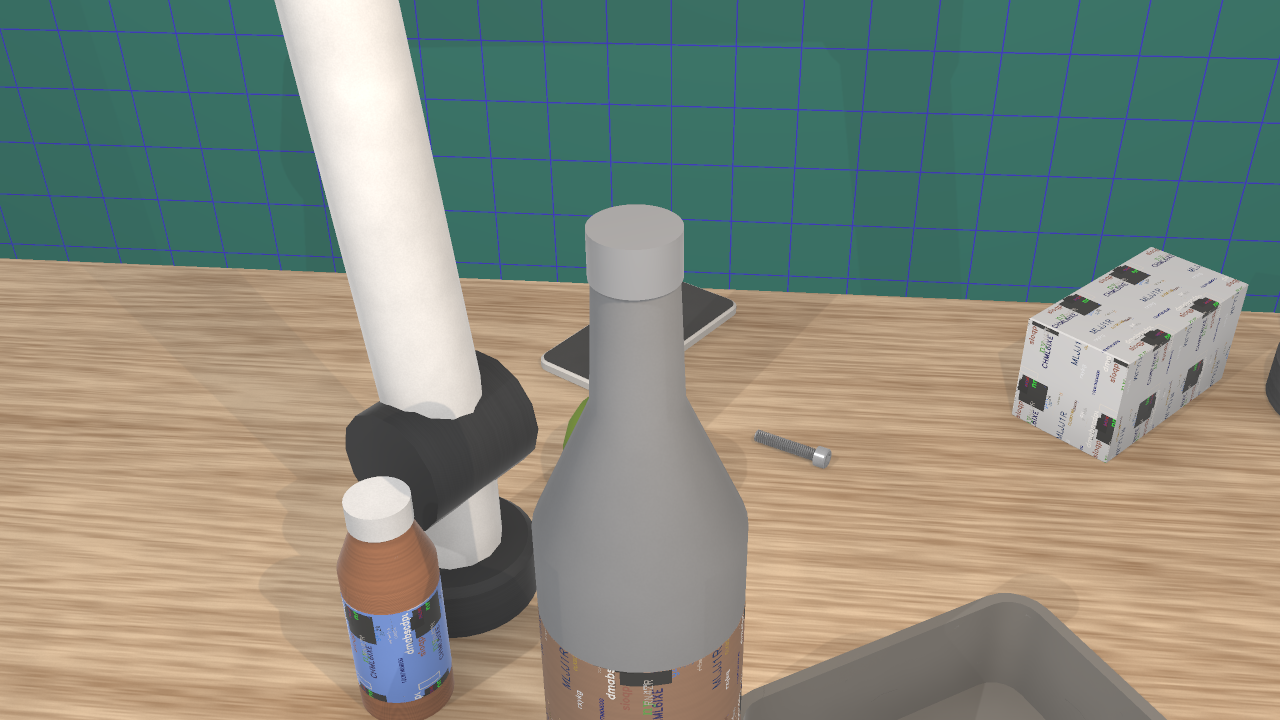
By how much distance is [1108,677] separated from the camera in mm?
550

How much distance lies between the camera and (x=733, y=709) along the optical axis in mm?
473

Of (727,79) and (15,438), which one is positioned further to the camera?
(727,79)

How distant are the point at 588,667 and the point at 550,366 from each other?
429 millimetres

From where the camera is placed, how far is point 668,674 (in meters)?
0.435

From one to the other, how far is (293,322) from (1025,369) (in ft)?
1.668

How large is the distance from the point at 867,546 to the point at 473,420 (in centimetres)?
24.2

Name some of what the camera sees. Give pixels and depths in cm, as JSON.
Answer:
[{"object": "bottle", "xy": [639, 508], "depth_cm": 40.8}]

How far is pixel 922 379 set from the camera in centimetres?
84.5

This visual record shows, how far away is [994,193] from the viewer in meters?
1.109

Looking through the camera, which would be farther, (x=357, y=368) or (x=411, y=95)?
(x=357, y=368)

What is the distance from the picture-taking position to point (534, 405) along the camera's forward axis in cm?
82.6

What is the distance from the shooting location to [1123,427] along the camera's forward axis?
0.760 meters

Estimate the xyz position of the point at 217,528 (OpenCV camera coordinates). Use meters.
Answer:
(-0.243, 0.097, 0.728)

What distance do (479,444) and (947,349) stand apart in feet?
1.304

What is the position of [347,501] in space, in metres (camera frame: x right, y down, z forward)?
(-0.129, 0.062, 0.557)

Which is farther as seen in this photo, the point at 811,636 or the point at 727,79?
the point at 727,79

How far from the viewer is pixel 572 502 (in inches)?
16.44
